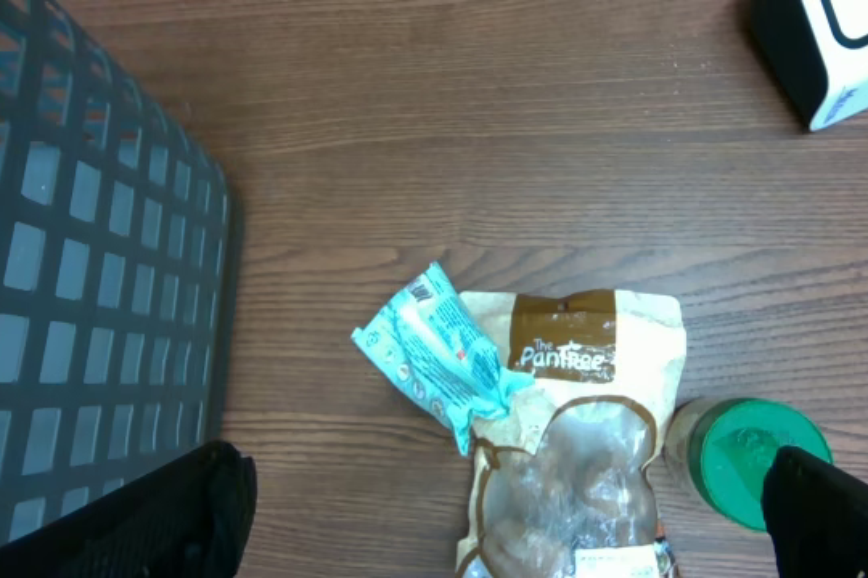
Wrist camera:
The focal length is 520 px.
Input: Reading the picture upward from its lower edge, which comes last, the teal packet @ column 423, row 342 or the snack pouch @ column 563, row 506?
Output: the teal packet
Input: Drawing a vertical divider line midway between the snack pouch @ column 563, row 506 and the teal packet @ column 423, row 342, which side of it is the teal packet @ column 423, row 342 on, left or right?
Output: left
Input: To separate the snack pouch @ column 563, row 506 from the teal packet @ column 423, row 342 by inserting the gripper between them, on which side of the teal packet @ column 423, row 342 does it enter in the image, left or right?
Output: right
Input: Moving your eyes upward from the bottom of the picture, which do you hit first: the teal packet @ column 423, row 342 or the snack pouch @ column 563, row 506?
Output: the snack pouch
